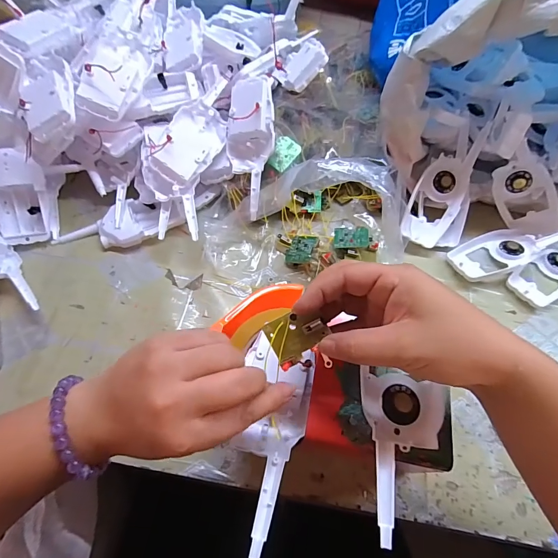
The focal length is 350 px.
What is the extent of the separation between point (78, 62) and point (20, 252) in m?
0.230

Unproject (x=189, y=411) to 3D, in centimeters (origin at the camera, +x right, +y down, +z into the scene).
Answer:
(-4.8, 7.1, 18.7)

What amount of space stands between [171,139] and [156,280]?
165 millimetres

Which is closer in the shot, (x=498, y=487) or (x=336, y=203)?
(x=498, y=487)

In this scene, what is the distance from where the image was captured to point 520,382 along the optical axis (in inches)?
7.59

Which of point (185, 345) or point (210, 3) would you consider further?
point (210, 3)

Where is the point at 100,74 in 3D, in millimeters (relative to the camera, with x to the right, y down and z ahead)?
(-198, -226, 386)

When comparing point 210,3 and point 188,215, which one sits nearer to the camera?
point 188,215

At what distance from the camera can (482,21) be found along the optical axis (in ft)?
1.057

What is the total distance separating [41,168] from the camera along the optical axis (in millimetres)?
414

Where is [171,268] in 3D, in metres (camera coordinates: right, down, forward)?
(-0.130, -0.012, 0.422)

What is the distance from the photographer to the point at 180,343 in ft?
0.672

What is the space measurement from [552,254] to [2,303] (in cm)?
66.5

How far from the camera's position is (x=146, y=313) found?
395mm

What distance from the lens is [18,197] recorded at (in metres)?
0.420

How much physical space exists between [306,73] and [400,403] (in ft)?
1.189

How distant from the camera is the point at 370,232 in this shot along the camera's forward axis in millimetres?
458

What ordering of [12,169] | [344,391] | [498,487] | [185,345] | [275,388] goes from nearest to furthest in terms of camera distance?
[185,345]
[275,388]
[344,391]
[498,487]
[12,169]

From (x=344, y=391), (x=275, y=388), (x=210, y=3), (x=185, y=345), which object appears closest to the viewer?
(x=185, y=345)

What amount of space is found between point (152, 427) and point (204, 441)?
0.030 m

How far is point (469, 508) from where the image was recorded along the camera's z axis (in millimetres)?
314

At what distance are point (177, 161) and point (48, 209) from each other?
174mm

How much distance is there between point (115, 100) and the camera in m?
0.385
